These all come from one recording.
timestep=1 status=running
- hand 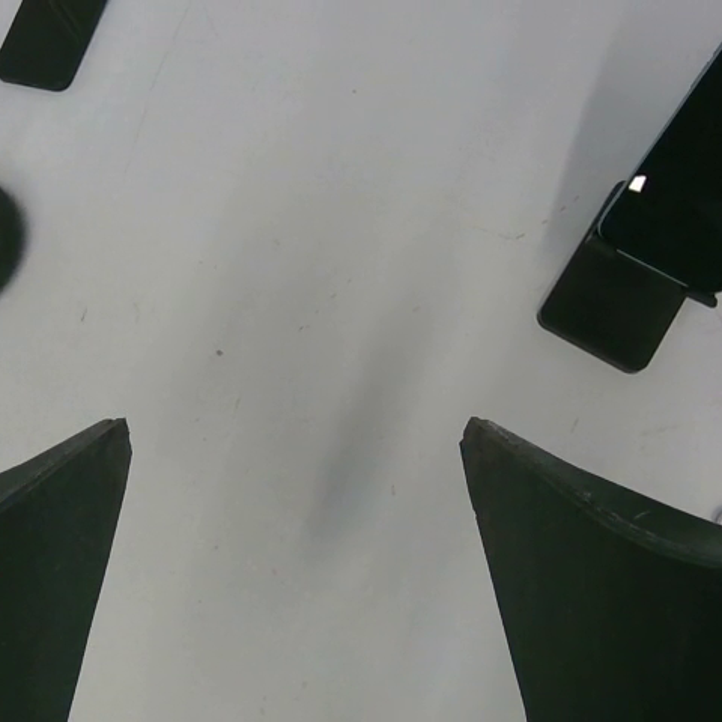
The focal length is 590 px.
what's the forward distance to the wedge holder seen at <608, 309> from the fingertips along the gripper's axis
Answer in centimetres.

17.6 cm

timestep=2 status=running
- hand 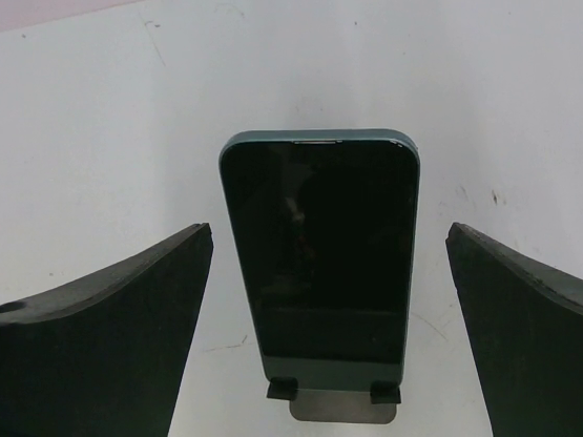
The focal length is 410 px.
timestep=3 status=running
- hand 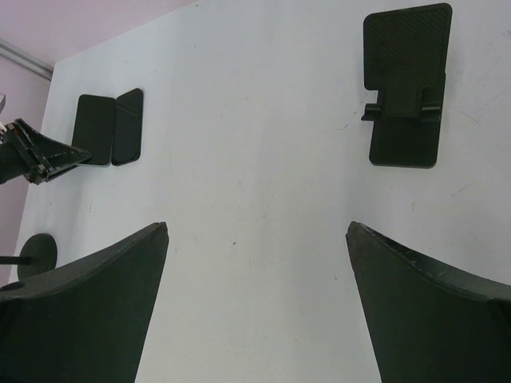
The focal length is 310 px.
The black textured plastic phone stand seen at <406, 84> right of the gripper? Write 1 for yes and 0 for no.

1

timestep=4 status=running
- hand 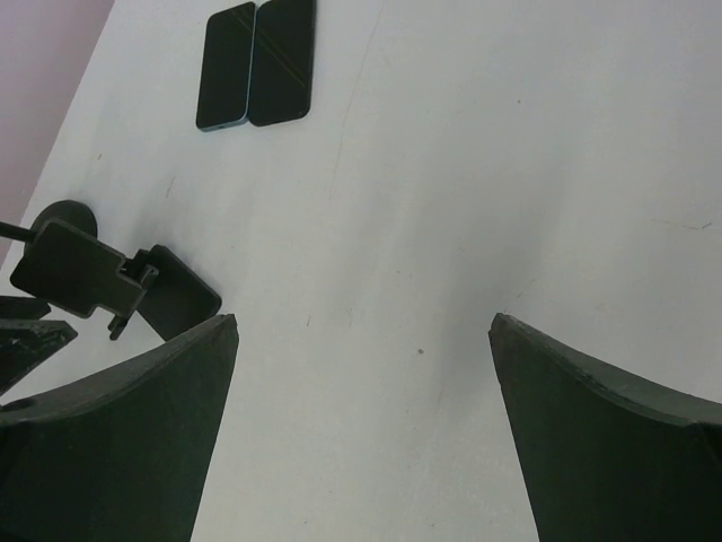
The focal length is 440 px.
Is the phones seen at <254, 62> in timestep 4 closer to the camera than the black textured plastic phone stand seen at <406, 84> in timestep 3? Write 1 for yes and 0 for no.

0

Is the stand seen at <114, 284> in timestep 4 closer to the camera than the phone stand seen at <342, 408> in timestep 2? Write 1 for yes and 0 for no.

0

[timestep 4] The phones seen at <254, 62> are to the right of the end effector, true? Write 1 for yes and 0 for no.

0

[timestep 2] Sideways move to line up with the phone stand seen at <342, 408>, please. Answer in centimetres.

Right 0.9 cm

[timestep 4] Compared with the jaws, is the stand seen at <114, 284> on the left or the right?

Left

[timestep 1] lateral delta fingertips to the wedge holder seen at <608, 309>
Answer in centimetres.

Right 19.4 cm

